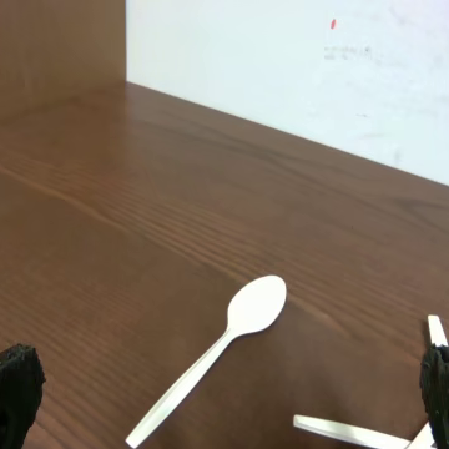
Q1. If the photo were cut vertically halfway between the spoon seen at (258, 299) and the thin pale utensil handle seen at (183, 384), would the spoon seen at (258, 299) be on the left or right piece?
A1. right

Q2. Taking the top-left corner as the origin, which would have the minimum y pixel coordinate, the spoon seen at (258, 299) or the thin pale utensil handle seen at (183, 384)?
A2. the spoon

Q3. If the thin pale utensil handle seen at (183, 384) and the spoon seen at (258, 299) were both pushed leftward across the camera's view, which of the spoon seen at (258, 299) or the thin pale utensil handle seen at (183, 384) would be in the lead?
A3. the thin pale utensil handle

